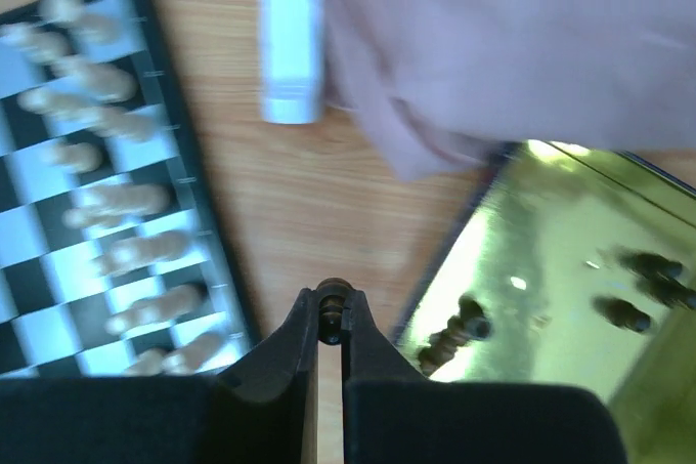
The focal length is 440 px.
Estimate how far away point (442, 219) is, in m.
0.264
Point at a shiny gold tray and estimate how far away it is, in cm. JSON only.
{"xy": [582, 209], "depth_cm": 25.5}
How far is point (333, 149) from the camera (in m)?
0.264
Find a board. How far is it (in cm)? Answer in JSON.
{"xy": [18, 301], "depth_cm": 26.7}
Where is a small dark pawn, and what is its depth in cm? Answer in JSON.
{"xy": [621, 312], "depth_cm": 24.6}
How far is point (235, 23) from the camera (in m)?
0.262
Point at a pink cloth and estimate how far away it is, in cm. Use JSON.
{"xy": [462, 76], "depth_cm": 18.8}
